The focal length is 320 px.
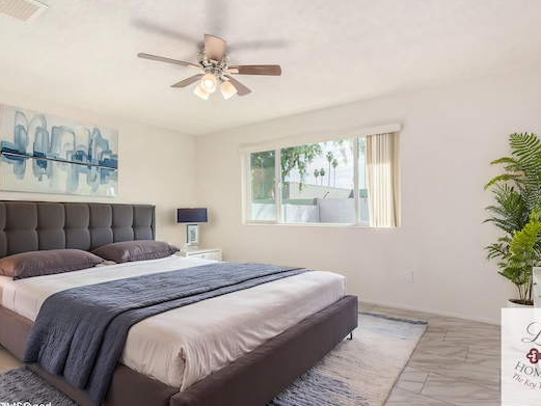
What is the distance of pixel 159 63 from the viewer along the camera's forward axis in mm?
2984

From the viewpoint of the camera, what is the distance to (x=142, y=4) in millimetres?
2151

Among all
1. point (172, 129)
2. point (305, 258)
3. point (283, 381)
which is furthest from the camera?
point (172, 129)

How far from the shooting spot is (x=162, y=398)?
1.44m

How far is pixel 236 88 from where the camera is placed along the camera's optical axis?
9.05 ft

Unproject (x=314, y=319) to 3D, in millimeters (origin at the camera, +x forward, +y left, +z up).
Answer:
(2324, -322, -849)

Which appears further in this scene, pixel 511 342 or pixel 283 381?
pixel 511 342

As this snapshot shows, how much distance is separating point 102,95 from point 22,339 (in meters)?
2.56

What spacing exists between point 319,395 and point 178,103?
3.50 m

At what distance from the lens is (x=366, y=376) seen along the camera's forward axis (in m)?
2.21

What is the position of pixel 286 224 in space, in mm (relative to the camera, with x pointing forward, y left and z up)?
(4683, -236, -320)

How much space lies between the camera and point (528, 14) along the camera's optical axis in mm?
2147

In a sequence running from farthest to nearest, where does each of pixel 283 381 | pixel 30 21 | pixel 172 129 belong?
pixel 172 129
pixel 30 21
pixel 283 381

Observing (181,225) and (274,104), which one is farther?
(181,225)

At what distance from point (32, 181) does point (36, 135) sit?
1.71 feet

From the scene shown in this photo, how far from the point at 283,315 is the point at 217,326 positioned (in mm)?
566

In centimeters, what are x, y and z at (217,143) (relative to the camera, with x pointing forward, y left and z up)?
(545, 87, 99)

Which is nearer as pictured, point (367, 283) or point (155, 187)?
point (367, 283)

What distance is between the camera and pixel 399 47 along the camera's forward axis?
261 cm

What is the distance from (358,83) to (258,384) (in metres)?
2.97

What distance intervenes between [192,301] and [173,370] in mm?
594

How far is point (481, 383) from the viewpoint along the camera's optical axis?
6.74ft

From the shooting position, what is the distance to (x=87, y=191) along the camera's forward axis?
4.22m
